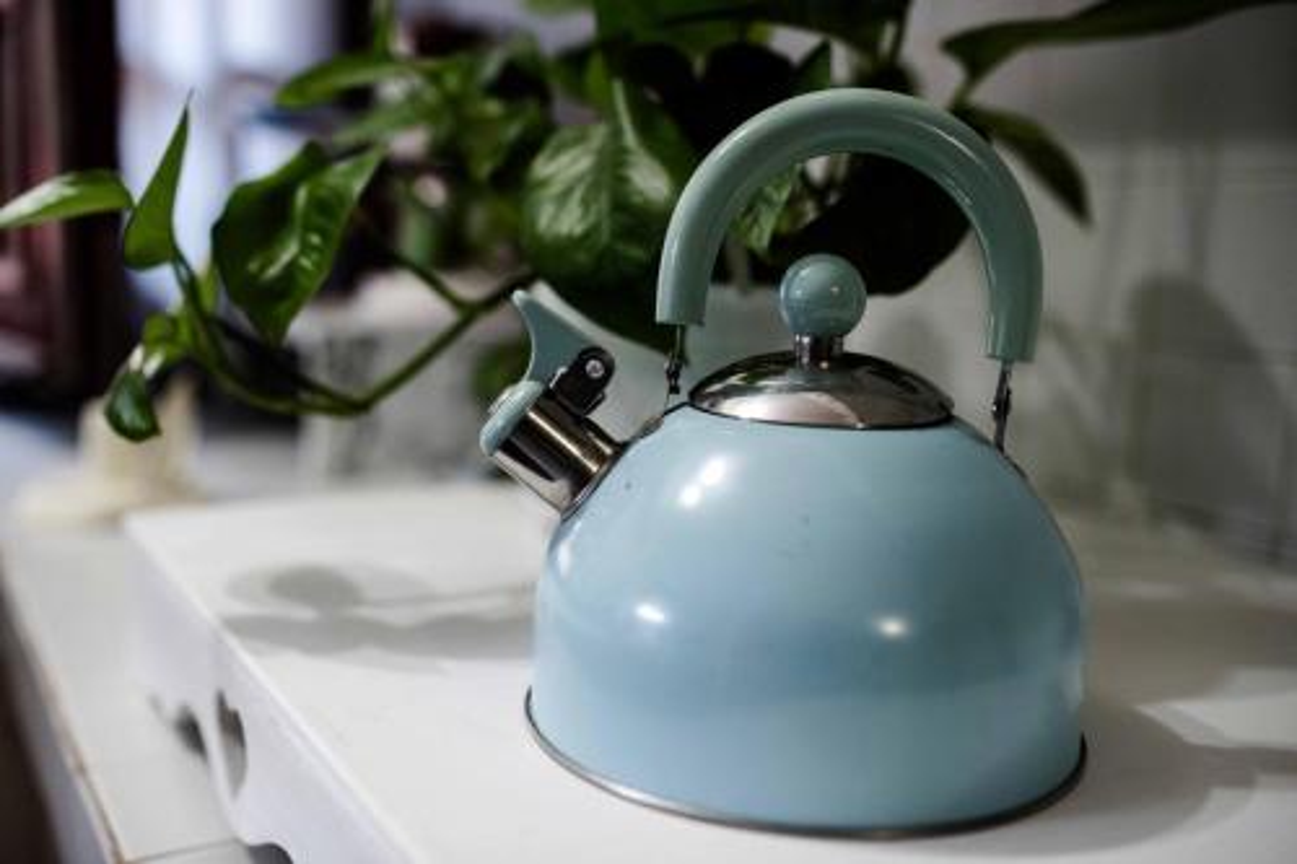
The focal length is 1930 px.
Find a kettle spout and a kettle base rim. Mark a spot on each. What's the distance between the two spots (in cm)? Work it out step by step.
Kettle spout: at (553, 411), depth ≈ 69.4 cm
Kettle base rim: at (813, 828), depth ≈ 60.9 cm
Offset across the image ≈ 15.8 cm
Depth offset = 69.4 − 60.9 = 8.5 cm
Distance = √(offset across the image² + depth offset²) = √(15.8² + 8.5²) = 17.9 cm
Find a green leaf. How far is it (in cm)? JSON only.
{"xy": [605, 211], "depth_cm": 76.0}
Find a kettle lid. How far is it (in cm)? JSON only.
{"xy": [823, 364], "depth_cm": 66.1}
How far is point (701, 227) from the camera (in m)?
0.649
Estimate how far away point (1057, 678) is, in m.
0.633
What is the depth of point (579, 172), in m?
0.776
